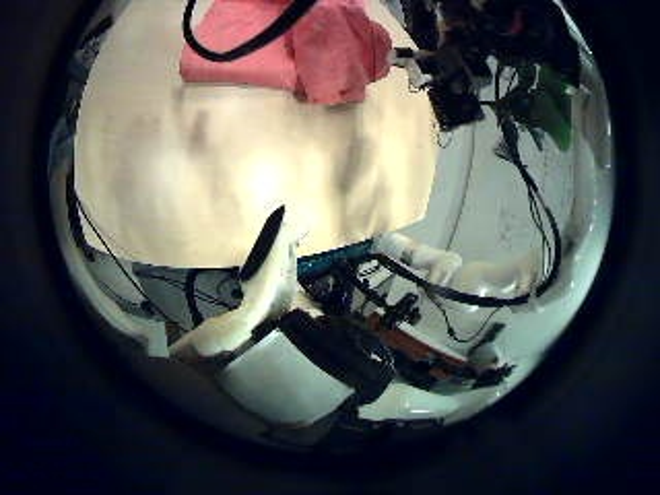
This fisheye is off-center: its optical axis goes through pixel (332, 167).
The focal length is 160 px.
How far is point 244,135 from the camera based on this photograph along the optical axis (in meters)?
0.214

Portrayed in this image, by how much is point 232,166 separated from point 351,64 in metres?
0.237

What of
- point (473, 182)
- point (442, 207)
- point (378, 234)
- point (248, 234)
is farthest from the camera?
point (442, 207)

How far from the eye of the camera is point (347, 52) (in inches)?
7.63

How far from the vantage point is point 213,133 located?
7.30 inches

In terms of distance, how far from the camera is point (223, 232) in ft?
0.690

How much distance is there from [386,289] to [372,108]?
156.9cm

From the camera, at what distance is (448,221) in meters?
0.995

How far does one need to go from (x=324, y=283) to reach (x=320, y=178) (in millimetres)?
390

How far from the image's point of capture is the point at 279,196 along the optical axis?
26.5 cm

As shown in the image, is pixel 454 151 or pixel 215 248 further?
pixel 454 151

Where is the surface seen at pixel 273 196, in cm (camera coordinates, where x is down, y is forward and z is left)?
(5.2, 25.8, 10.2)

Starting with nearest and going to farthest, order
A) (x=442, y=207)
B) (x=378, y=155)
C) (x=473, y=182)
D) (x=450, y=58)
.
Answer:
(x=450, y=58) → (x=378, y=155) → (x=473, y=182) → (x=442, y=207)

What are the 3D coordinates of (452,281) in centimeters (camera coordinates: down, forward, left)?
(33.5, 30.9, -35.1)

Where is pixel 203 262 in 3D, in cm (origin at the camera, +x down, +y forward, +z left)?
(16.5, 18.8, 22.3)

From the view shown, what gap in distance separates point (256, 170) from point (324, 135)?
14.3cm

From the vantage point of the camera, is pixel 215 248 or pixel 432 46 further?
pixel 432 46

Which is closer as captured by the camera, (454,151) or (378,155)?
(378,155)

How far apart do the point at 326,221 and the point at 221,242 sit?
21.8 centimetres

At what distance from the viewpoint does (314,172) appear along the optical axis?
0.988 ft

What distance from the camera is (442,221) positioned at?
3.379 ft

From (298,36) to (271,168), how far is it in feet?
0.701

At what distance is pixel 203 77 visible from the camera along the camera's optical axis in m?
0.141
